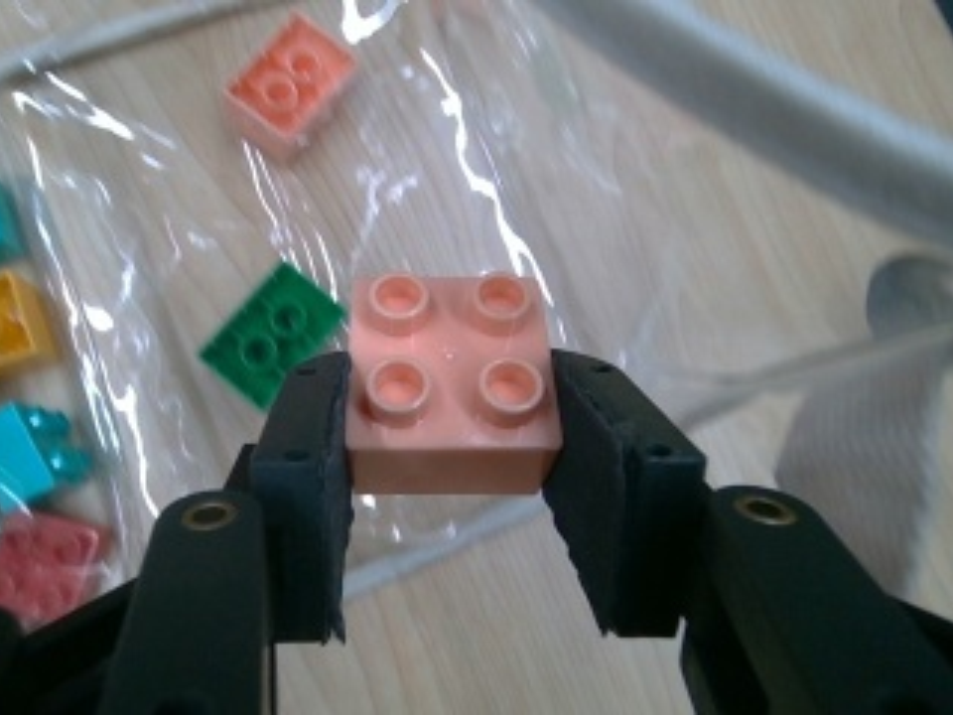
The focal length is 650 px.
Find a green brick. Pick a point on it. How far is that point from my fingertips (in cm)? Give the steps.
Where the fingertips would meet: at (446, 395), depth ~ 11.2 cm
Green brick: at (275, 332), depth ~ 23.4 cm
Forward = object depth - fingertip depth = 23.4 - 11.2 = 12.2 cm
Right of the fingertips ~ -5.2 cm
Down from the fingertips ~ -1.6 cm
Straight-line distance = sqrt(forward**2 + right**2 + down**2) = sqrt(12.2**2 + (-5.2)**2 + (-1.6)**2) = 13.4 cm
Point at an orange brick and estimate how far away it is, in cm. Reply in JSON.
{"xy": [293, 78], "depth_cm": 24.9}
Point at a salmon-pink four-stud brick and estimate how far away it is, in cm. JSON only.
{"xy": [451, 385], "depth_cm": 9.8}
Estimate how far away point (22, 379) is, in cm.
24.3
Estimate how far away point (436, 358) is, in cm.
10.4
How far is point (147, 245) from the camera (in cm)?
25.6
